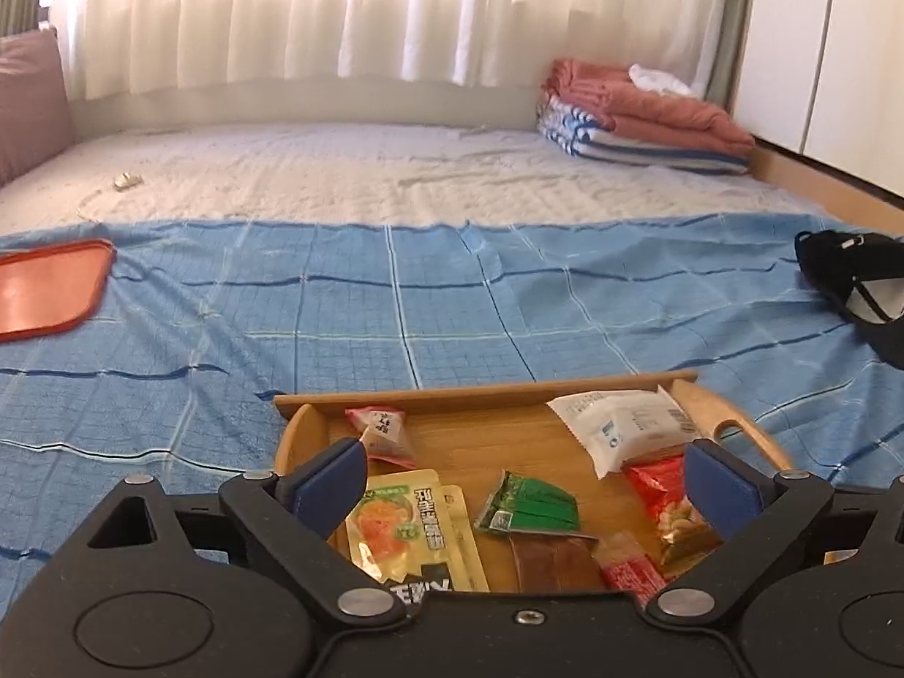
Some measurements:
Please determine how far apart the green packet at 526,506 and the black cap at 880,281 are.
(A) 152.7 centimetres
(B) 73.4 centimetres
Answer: (B)
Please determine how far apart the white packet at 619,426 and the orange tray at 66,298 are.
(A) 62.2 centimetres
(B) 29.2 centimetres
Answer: (A)
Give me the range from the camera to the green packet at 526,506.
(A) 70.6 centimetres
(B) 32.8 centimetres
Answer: (B)
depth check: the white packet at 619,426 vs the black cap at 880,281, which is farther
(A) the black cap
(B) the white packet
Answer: (A)
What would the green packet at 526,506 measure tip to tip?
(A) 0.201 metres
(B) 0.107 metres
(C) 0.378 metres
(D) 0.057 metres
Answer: (D)
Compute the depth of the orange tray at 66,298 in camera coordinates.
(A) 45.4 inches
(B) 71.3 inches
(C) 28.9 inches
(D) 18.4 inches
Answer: (D)
